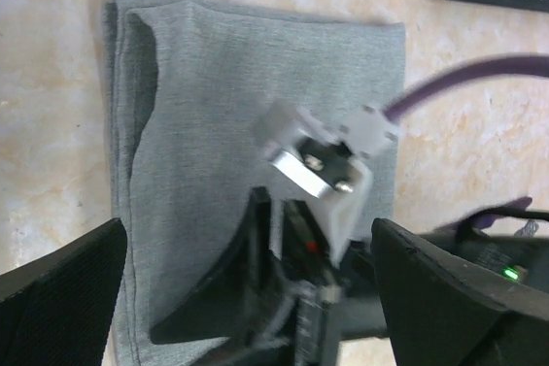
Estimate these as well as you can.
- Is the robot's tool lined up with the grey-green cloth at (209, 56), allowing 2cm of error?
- no
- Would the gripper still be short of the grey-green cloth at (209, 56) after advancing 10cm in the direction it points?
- yes
